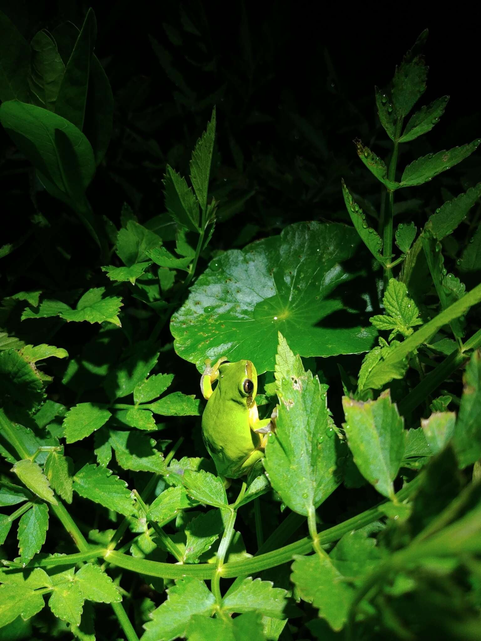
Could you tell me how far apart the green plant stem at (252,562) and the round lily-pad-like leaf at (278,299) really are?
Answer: 10.4 centimetres
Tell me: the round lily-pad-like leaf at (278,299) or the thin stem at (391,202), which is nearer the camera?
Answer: the thin stem
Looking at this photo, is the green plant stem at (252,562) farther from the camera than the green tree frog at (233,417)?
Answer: no
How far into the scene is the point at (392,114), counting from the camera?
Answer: 18.0 centimetres
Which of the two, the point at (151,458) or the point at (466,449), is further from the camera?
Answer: the point at (151,458)
